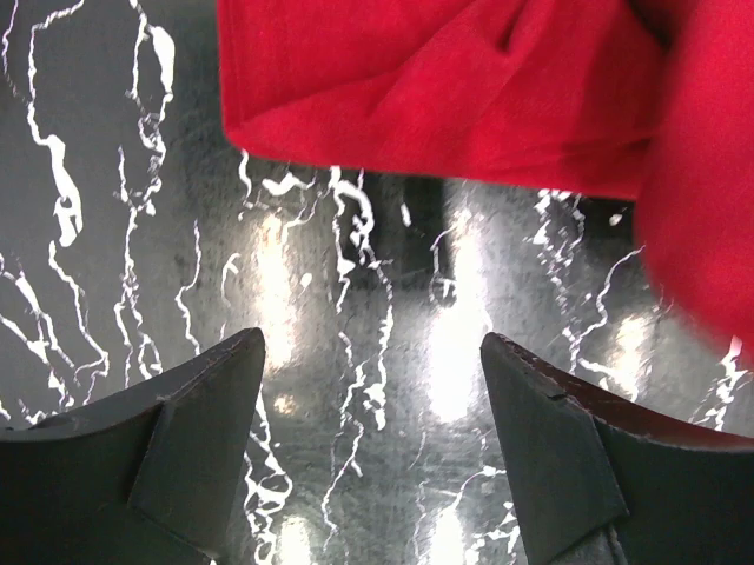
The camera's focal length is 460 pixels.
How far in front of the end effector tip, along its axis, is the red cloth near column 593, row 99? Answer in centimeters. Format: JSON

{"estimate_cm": 10.1}

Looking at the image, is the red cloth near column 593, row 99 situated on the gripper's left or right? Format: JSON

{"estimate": "right"}

